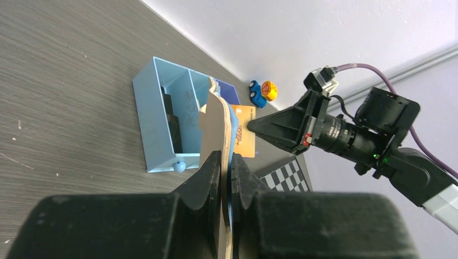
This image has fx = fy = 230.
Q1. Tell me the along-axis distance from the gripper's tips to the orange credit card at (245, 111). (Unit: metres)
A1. Around 0.184 m forward.

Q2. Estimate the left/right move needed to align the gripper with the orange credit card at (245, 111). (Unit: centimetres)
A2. Something like 3.1 cm right.

